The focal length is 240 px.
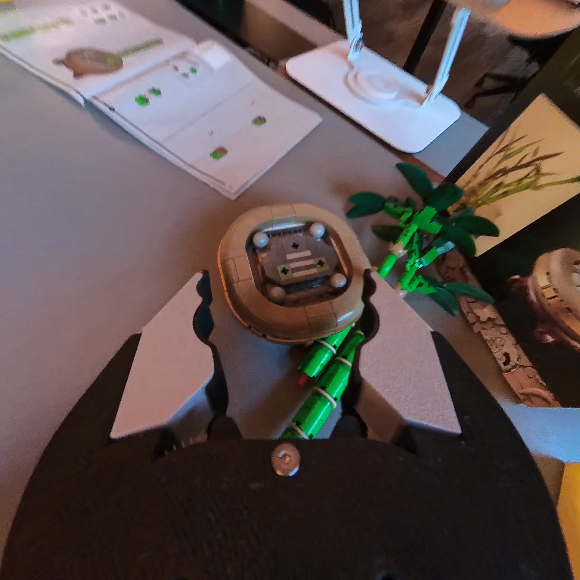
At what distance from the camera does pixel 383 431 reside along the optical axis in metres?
0.07

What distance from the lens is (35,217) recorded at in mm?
195

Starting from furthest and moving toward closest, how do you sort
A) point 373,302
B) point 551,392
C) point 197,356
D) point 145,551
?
point 551,392 → point 373,302 → point 197,356 → point 145,551

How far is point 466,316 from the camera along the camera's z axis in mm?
212

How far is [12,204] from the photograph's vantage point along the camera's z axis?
19.6 cm

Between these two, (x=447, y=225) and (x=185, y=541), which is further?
(x=447, y=225)

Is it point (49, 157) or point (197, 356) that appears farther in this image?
point (49, 157)

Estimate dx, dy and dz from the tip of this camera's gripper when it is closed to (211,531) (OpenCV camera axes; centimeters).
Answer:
(-1.2, 5.4, -11.2)

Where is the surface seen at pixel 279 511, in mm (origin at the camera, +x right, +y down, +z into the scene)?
(-2, 39, 43)

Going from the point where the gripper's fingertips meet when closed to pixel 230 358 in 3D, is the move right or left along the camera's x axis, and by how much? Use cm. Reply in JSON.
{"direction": "left", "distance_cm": 4.1}

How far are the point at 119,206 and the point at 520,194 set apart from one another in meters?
0.31

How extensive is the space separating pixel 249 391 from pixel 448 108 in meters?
0.46

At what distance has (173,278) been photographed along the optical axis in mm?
191

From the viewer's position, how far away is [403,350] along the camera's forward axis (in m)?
0.08

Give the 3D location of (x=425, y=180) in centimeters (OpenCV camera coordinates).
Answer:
(9.0, -7.3, 16.2)

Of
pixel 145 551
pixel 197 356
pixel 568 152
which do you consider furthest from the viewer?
pixel 568 152

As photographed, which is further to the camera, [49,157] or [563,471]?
[49,157]

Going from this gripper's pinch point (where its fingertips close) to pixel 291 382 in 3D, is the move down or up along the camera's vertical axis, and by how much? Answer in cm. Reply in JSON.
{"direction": "down", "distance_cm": 7.9}

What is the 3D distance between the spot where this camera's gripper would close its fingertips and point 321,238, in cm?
3.8

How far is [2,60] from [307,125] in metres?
0.34

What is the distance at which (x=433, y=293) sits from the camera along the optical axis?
0.21m

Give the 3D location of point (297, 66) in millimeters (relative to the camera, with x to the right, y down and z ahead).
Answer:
(10, -312, 340)

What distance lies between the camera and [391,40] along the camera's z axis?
2.10 m

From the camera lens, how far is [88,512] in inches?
1.82

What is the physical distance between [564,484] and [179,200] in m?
0.37

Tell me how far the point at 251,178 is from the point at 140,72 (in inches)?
7.15

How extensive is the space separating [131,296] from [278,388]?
5.02 inches
